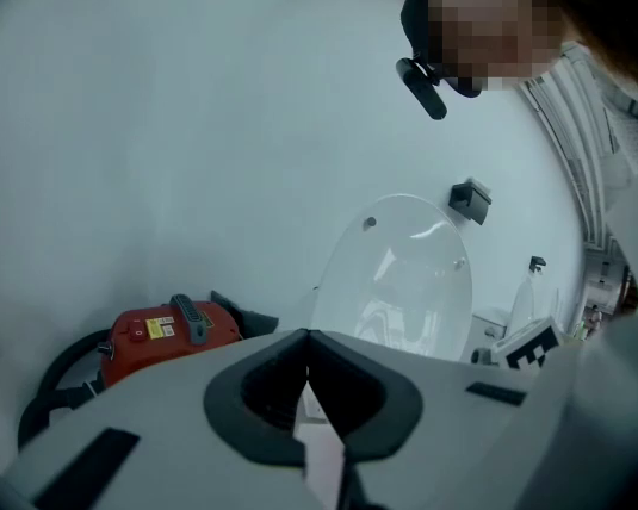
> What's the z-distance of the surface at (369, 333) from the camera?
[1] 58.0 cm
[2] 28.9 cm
[2] 28.9 cm
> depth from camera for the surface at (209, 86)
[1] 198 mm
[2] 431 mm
[2] 431 mm
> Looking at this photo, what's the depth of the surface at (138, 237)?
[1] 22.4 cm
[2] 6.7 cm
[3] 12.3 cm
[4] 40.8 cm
[4] 40.8 cm
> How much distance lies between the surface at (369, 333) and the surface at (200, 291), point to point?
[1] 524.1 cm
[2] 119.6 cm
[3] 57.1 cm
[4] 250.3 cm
[3] 57.1 cm
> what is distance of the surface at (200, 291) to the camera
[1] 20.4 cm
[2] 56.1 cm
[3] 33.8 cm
[2] 56.1 cm
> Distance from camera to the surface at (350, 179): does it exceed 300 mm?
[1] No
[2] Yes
[2] Yes
